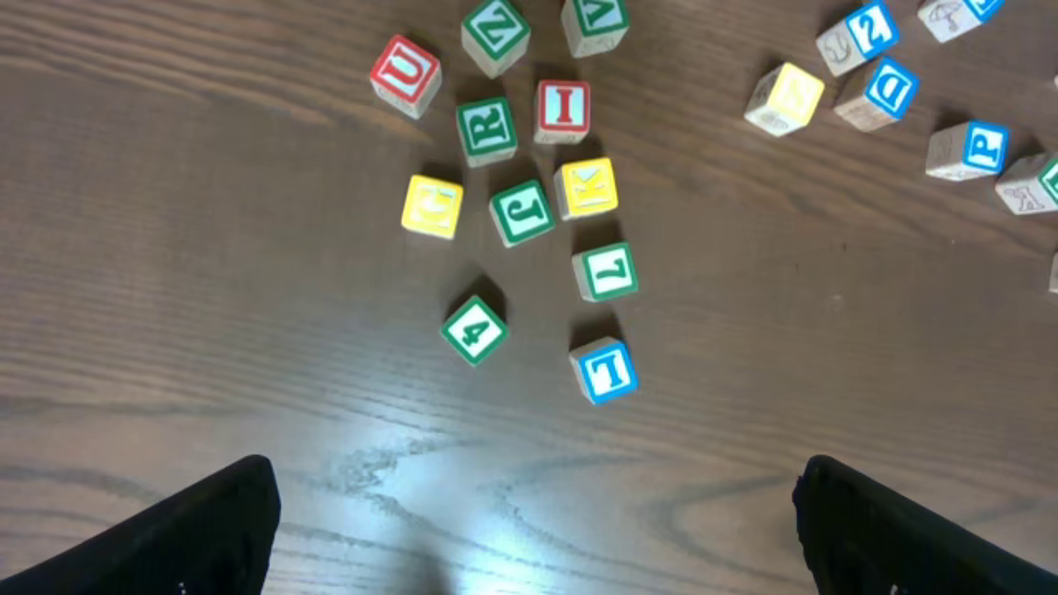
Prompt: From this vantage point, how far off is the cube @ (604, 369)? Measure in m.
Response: 0.32

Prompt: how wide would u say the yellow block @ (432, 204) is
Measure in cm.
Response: 3

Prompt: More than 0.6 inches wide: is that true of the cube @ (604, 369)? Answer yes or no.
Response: Yes.

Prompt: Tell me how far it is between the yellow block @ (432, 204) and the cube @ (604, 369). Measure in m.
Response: 0.14

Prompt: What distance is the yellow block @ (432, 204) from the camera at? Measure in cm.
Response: 31

